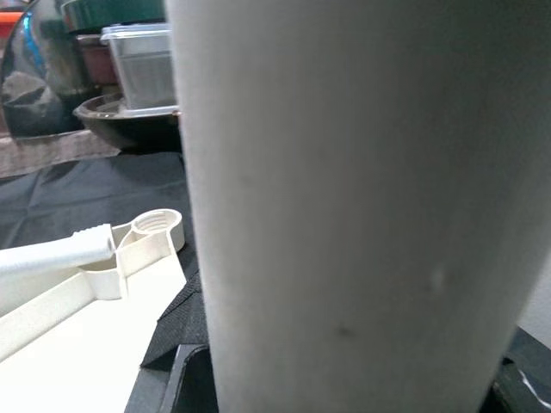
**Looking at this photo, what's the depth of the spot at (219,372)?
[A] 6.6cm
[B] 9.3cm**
A

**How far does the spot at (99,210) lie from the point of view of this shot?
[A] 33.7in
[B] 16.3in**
B

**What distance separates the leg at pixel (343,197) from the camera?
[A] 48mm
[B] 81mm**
A

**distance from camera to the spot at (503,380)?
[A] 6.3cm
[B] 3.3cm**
A

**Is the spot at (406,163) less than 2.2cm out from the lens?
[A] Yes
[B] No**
B

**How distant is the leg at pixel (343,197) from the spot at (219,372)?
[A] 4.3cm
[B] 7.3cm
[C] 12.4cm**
A

